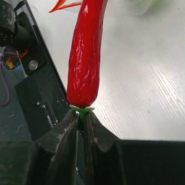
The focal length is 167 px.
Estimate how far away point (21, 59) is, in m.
0.480
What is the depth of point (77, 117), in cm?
12.2
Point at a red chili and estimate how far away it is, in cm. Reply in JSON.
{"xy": [85, 57], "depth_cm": 12.8}
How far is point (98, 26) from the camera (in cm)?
13.4
